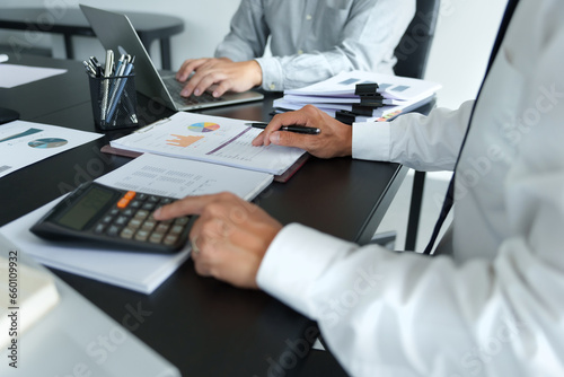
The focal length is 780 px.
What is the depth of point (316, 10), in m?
1.80
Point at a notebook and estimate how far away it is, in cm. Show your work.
Position in the image: (146, 68)
Edge pixels: (80, 7), (258, 99)
Size in pixels = sqrt((258 - 80)**2 + (99 - 7)**2) = 200 px
Actual size ~ 35.1 cm
Depth = focal length * actual size / size in pixels = 780 * 35.1 / 200 = 136.9 cm
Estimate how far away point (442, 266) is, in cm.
83.5
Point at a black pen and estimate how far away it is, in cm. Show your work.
Position in the image: (288, 128)
Edge pixels: (245, 124), (320, 131)
Size in pixels = sqrt((320 - 245)**2 + (131 - 124)**2) = 75 px
Actual size ~ 11.2 cm
Depth = focal length * actual size / size in pixels = 780 * 11.2 / 75 = 116.5 cm
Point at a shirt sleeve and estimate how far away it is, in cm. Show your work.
Position in the image: (414, 139)
Edge pixels: (352, 147), (465, 132)
Size in pixels = sqrt((465 - 352)**2 + (147 - 132)**2) = 114 px
Actual size ~ 17.2 cm
Depth = focal length * actual size / size in pixels = 780 * 17.2 / 114 = 117.7 cm
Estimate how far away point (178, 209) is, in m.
0.90
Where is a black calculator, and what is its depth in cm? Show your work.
Position in the image: (114, 220)
Edge pixels: (45, 215), (188, 228)
Size in pixels = sqrt((188 - 45)**2 + (228 - 215)**2) = 144 px
Actual size ~ 16.4 cm
Depth = focal length * actual size / size in pixels = 780 * 16.4 / 144 = 88.8 cm
